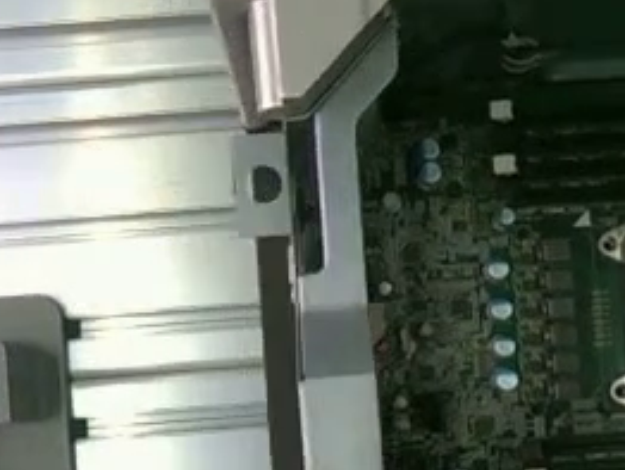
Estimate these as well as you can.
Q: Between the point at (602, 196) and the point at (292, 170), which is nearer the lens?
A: the point at (292, 170)
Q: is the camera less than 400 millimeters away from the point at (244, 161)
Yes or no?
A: yes
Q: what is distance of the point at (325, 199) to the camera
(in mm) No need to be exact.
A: 227 millimeters
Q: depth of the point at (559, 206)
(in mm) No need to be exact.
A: 363 millimeters
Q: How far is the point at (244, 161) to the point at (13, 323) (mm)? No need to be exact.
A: 182 millimeters
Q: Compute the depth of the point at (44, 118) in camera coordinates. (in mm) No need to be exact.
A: 390 millimeters
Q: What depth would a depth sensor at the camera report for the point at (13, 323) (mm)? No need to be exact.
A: 370 millimeters
